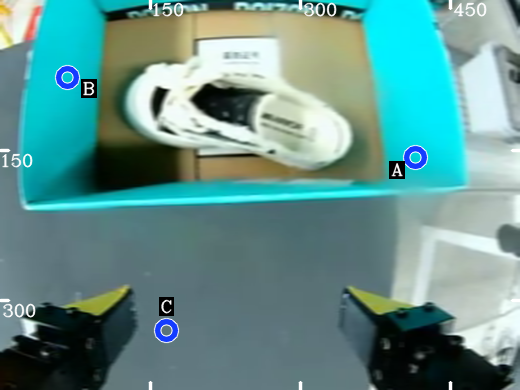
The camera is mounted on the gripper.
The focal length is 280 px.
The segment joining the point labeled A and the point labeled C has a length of 38.7 cm.
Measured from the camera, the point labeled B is 24.5 cm away.
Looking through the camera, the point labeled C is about 34.2 cm away.
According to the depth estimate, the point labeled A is 29.1 cm from the camera.
